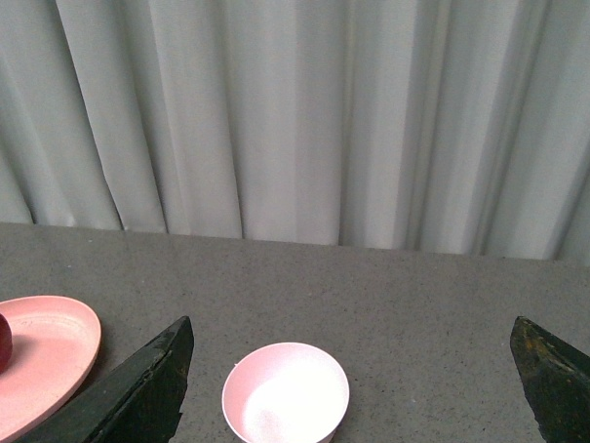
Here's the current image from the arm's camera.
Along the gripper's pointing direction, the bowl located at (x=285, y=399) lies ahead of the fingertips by 20 centimeters.
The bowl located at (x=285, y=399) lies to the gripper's left.
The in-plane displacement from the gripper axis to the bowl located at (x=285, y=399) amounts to 4 centimeters to the left and 29 centimeters down.
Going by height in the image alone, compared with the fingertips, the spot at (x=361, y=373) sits lower.
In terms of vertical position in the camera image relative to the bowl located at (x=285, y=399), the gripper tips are further up.
